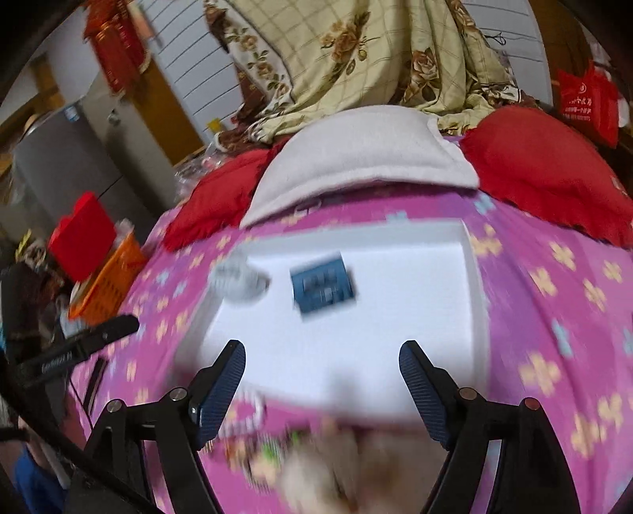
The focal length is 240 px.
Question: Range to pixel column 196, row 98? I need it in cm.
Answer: 87.9

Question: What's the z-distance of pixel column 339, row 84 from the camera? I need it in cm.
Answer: 64.0

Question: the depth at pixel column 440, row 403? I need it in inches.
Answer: 2.7

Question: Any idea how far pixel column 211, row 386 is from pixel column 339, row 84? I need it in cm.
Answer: 91.8

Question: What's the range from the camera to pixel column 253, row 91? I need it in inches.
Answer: 28.4

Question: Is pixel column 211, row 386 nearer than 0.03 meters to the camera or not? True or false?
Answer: False.

